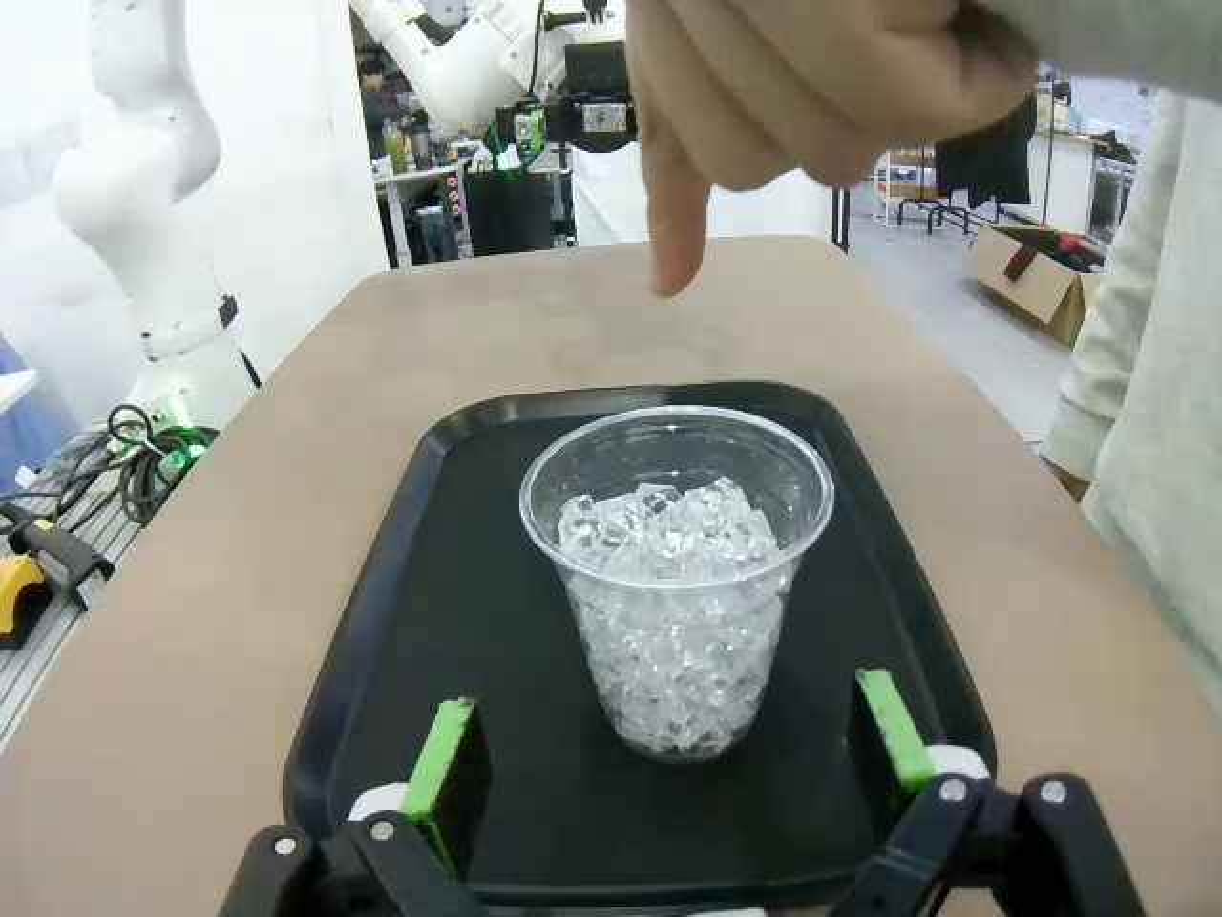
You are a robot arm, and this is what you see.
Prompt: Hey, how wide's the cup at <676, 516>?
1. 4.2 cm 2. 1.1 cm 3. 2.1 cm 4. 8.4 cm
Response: 4.

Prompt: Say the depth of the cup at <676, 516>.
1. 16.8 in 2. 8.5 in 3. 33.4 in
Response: 2.

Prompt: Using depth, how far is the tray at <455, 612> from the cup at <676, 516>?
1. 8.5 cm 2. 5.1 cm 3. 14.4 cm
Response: 3.

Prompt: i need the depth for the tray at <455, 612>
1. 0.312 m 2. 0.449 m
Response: 1.

